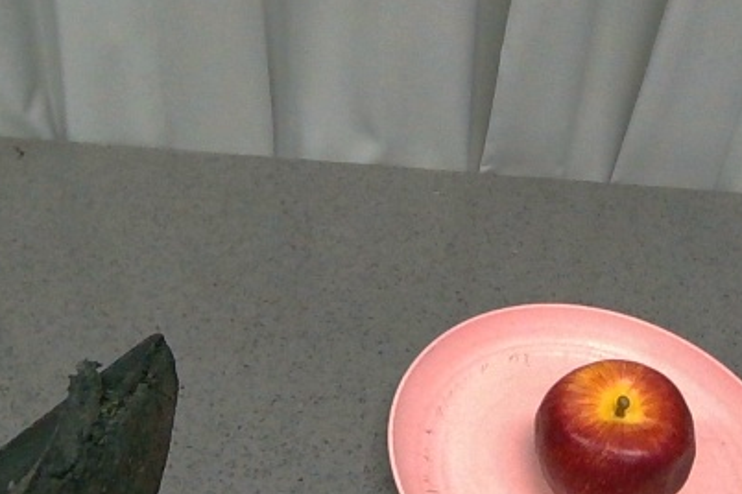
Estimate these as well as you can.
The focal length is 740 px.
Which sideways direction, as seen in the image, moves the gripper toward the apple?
right
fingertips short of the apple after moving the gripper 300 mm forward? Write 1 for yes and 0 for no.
0
